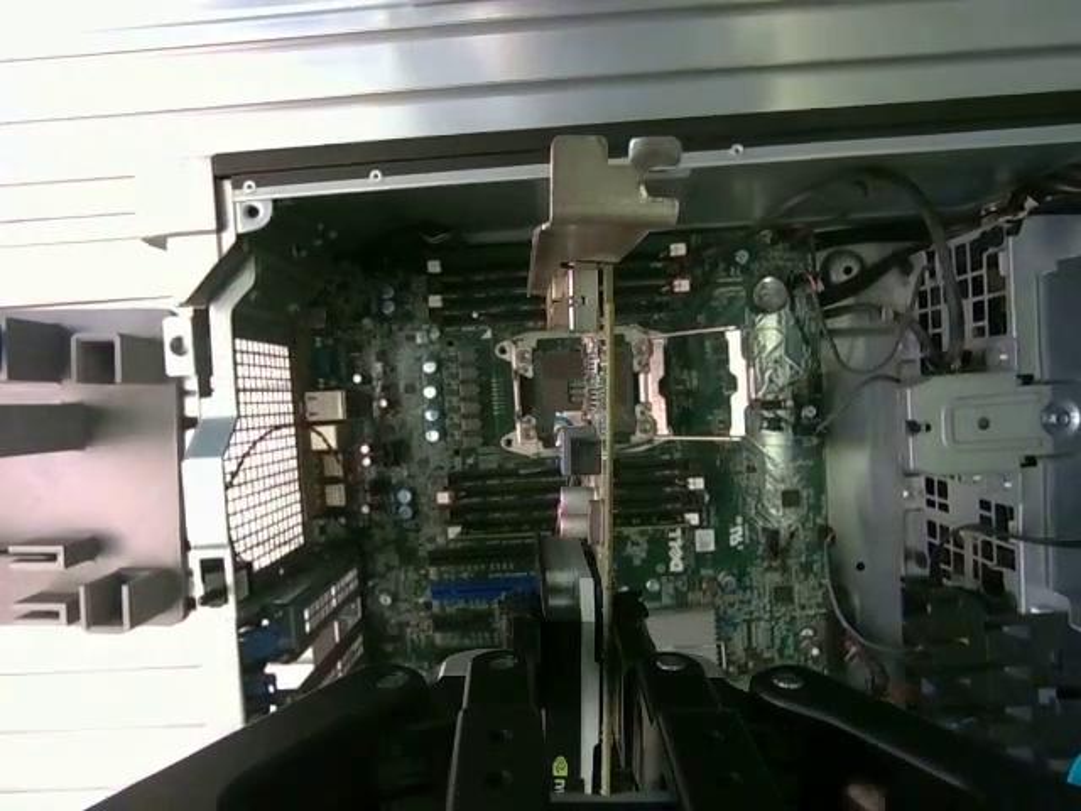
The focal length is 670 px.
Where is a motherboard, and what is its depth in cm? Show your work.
Pixel: (448, 401)
Opposite edges: (316, 460), (821, 453)
Apparent size = √((821 − 316)² + (460 − 453)²) = 505 px
Real size ≈ 30.2 cm
Depth = focal length × real size ÷ apparent size = 670 × 30.2 ÷ 505 = 40.1 cm
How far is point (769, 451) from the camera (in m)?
0.40
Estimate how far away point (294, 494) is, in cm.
36.7
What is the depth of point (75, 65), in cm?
42.7
